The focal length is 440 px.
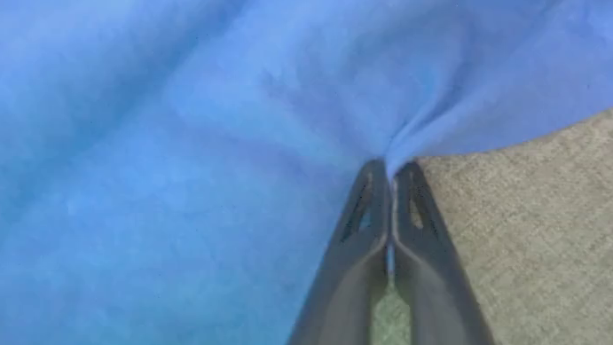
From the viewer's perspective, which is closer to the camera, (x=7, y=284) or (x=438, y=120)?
(x=438, y=120)

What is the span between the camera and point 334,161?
0.336 ft

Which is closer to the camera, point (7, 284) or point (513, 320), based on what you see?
point (513, 320)

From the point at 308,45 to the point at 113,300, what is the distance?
7.2cm

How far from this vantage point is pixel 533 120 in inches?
3.79

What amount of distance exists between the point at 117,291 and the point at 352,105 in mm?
67

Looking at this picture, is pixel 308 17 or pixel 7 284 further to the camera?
pixel 7 284

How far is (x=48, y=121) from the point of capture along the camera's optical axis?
10.9 cm

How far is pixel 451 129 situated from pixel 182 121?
0.062m

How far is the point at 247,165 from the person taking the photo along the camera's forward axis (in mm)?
106

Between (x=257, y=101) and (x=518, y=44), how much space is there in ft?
0.205

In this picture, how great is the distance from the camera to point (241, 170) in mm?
106

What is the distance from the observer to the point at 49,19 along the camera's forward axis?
107 mm

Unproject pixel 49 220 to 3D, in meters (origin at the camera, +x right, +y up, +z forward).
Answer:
(-0.057, -0.010, 0.116)

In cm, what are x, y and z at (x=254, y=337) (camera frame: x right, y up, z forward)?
(-1.1, -3.7, 11.0)

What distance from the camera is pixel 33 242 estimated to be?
0.383 ft

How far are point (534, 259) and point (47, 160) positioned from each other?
11.3 centimetres

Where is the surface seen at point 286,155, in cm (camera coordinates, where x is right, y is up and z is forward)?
(-0.4, 0.4, 10.4)

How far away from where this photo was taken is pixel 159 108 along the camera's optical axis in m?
0.110

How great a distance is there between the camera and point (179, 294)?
0.110 metres

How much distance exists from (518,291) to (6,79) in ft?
0.399
